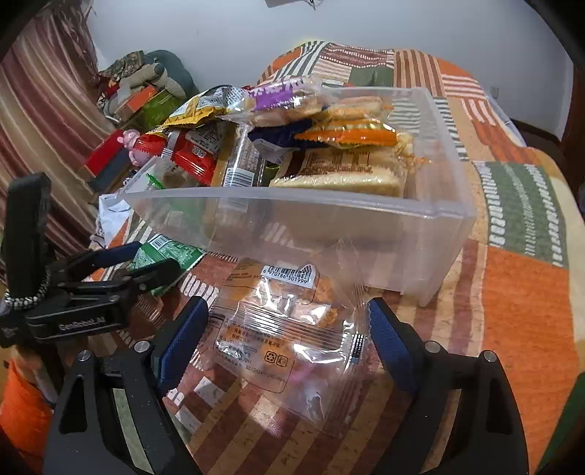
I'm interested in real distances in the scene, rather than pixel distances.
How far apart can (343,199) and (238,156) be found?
4.36 inches

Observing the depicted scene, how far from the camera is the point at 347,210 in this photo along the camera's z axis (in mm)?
79

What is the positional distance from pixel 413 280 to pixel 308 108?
0.322ft

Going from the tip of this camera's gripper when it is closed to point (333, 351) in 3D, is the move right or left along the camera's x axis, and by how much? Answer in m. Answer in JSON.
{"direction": "right", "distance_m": 0.020}

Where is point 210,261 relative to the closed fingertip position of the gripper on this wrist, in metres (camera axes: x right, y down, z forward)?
(-0.062, -0.021, 0.045)

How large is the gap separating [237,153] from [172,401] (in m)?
0.18

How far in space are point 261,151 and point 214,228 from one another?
0.06 metres

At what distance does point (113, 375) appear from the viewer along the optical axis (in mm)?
51

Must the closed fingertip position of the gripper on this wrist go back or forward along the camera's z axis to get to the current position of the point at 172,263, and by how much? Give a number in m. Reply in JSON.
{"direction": "forward", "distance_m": 0.028}

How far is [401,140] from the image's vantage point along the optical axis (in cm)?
12.0

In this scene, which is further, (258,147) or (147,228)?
(147,228)

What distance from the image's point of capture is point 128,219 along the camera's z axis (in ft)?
0.94

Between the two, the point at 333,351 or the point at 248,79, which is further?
the point at 248,79

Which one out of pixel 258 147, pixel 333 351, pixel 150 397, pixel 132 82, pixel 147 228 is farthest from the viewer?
pixel 132 82

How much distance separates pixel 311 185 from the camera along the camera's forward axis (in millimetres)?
113

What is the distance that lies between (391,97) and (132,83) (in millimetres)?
1817

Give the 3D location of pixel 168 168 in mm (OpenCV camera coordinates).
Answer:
(-117, -74, 196)

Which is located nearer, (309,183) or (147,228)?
(309,183)

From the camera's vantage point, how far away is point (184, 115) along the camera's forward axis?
0.15 meters

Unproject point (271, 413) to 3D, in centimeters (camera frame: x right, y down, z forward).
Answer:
(-0.8, 8.6, 9.0)

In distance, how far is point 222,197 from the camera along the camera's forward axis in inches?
4.06

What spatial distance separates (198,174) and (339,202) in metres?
0.14

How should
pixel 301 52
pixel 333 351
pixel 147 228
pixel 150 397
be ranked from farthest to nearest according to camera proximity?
1. pixel 301 52
2. pixel 147 228
3. pixel 333 351
4. pixel 150 397

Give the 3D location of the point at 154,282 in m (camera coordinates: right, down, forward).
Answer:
(-0.093, 0.029, 0.139)

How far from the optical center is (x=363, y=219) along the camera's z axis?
3.12 inches

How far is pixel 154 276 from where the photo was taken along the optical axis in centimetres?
14.0

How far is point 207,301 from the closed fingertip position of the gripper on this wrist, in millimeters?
61
